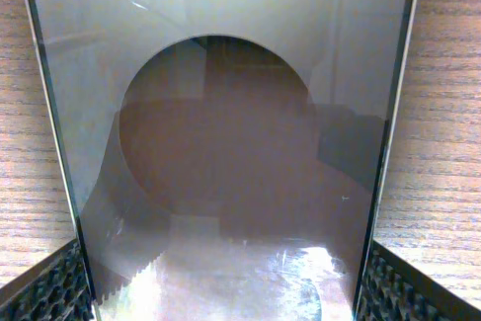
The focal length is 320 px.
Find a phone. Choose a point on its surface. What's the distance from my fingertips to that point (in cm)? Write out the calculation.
Where the fingertips would meet: at (230, 257), depth ≈ 9.5 cm
Phone: at (223, 67), depth ≈ 7.2 cm
Ahead = object depth - fingertip depth = 7.2 - 9.5 = -2.3 cm
Right of the fingertips ≈ -0.1 cm
Down from the fingertips ≈ -5.1 cm
Straight-line distance = √(ahead² + right² + down²) = √((-2.3)² + (-0.1)² + (-5.1)²) = 5.6 cm
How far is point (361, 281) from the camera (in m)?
0.09
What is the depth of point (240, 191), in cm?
8.2
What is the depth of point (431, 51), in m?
0.07
